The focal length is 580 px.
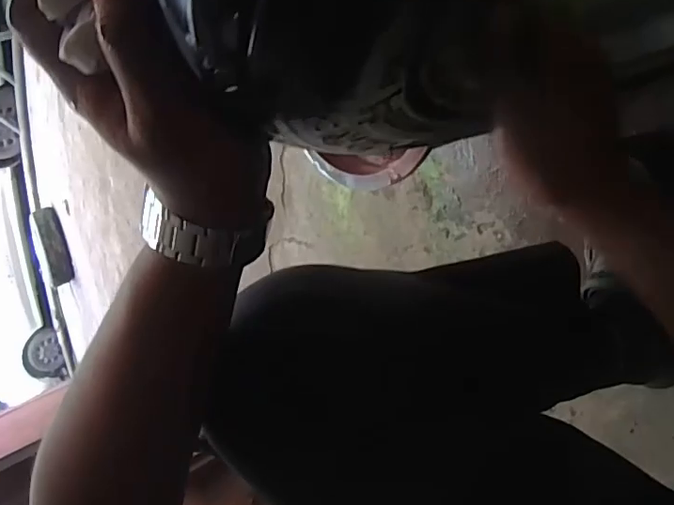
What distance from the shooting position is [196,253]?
9.50 inches

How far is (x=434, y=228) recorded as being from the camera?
2.830ft

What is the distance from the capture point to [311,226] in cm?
112.5

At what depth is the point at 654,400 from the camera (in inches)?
25.80

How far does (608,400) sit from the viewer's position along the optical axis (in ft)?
2.324
